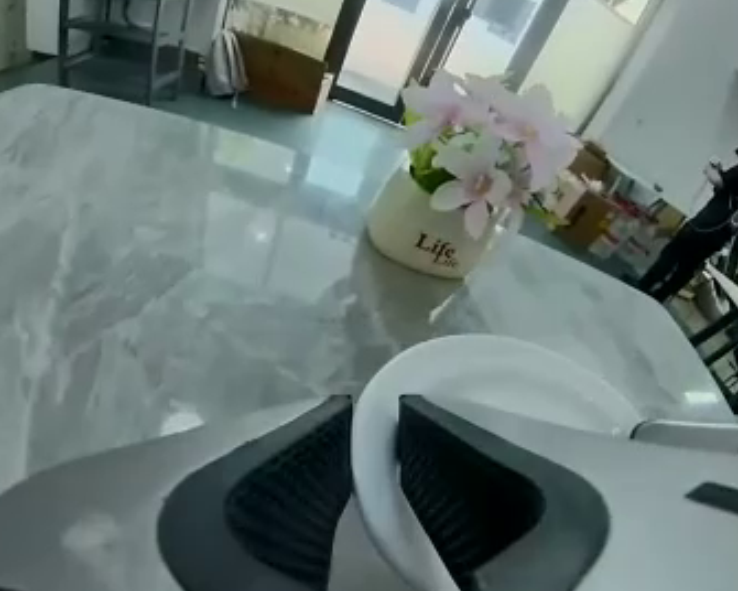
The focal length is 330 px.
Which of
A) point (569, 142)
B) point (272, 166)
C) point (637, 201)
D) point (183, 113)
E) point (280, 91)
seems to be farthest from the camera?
point (637, 201)

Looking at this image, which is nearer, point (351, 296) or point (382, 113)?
point (351, 296)

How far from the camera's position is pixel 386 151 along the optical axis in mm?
2328

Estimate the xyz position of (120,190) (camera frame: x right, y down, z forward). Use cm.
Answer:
(-21.5, -8.2, 23.7)

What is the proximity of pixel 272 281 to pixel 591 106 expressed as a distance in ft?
12.23

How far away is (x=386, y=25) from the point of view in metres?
2.15

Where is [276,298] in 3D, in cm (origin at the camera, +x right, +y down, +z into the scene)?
(-6.7, 0.3, 23.7)

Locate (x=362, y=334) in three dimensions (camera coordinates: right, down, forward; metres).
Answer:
(-0.005, 0.029, 0.246)

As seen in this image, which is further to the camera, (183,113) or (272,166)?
(183,113)

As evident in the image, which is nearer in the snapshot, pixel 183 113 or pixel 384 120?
pixel 183 113

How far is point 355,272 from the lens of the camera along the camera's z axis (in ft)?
0.94

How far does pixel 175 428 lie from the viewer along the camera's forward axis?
158 mm

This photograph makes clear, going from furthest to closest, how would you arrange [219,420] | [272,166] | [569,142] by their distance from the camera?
1. [272,166]
2. [569,142]
3. [219,420]

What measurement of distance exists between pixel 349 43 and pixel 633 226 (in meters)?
2.97

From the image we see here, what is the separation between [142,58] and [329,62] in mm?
1480

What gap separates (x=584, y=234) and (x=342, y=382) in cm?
298.3

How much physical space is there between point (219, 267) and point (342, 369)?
4.55 inches

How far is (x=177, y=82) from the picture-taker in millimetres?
1595

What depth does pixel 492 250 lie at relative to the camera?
15.87 inches

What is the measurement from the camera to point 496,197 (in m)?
0.22

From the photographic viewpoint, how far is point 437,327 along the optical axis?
0.28m

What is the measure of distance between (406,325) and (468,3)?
119.09 inches

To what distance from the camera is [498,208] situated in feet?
0.82
